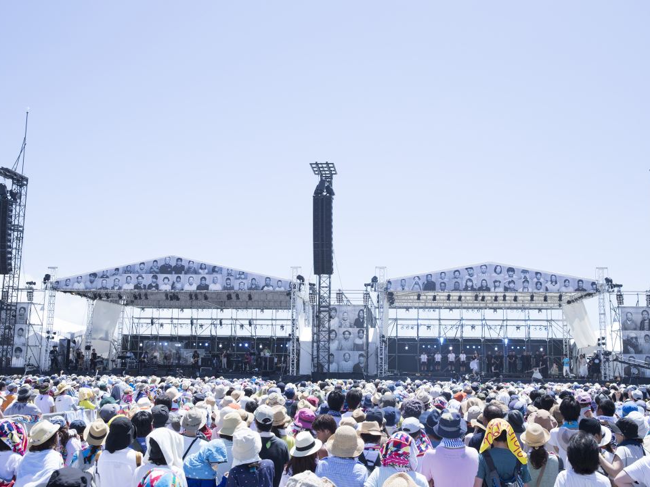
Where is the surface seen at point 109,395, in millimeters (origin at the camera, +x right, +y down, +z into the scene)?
(-3273, 2308, 10717)

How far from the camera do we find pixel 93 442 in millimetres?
5522

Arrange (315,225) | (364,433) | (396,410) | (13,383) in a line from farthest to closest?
(315,225), (13,383), (396,410), (364,433)

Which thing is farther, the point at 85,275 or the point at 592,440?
the point at 85,275

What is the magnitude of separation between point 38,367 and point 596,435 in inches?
1088

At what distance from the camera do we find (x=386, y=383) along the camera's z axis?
13252 mm

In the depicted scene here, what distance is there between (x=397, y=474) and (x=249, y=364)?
28.5m

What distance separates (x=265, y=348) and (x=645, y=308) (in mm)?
16945

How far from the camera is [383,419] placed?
6.34 m

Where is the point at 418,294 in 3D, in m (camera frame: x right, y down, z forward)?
(3.74, 2.04, 27.93)

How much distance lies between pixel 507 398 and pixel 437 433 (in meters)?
4.74

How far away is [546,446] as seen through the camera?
623 cm

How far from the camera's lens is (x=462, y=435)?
16.3ft

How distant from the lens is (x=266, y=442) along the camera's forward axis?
5299 millimetres

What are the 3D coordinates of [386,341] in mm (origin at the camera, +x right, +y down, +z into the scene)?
(2365, 3735, 26723)

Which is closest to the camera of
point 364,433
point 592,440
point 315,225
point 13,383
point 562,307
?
point 592,440

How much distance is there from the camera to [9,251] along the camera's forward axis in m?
28.3

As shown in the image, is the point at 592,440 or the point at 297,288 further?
the point at 297,288

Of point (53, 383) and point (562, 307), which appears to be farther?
point (562, 307)

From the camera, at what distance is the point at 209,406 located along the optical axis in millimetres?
8083

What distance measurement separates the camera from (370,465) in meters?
4.88

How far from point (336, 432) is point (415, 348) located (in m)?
28.2

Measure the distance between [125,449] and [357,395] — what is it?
3331 mm
